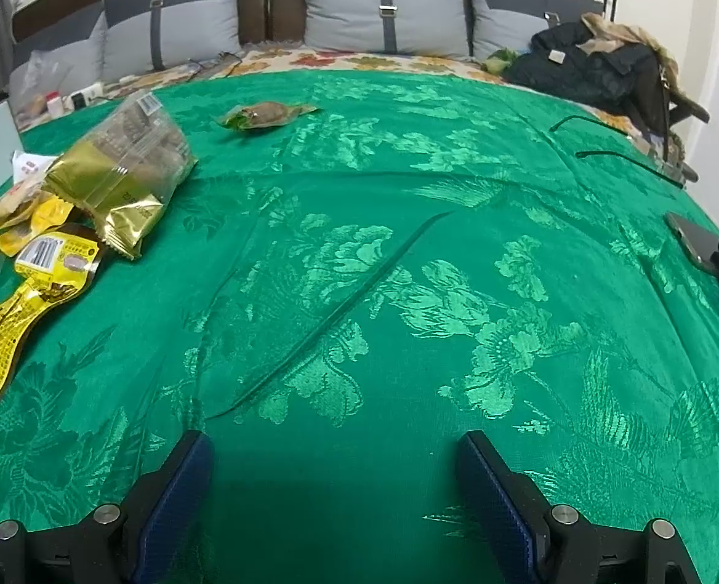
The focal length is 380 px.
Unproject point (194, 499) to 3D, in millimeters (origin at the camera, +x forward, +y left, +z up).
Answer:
(85, 45, -56)

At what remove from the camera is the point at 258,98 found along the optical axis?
0.394 meters

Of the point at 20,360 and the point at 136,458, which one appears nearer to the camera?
the point at 136,458

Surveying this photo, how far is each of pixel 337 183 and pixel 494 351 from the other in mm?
145

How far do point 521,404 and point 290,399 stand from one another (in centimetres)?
8.5

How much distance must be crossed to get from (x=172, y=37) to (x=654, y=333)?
1.435m

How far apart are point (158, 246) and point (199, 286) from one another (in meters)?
0.049

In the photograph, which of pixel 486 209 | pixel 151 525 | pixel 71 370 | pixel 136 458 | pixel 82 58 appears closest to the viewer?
pixel 151 525

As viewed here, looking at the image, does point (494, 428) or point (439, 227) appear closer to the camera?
point (494, 428)

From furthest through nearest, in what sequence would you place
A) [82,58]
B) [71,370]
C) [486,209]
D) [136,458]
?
1. [82,58]
2. [486,209]
3. [71,370]
4. [136,458]

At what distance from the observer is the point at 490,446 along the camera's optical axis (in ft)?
0.329

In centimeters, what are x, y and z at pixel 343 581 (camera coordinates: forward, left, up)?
(8.4, 0.3, -8.0)

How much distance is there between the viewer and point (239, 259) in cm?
17.9

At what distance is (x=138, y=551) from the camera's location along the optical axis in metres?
0.052

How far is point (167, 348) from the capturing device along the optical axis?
140mm

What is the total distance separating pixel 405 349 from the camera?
144 mm

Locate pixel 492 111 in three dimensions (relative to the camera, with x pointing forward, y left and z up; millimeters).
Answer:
(393, -157, 215)

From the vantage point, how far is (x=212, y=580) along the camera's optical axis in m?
0.080

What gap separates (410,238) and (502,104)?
350 mm

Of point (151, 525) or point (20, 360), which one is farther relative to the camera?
point (20, 360)

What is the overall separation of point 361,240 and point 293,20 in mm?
1343

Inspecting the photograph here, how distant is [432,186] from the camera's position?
23.7 cm

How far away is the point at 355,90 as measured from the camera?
16.34 inches
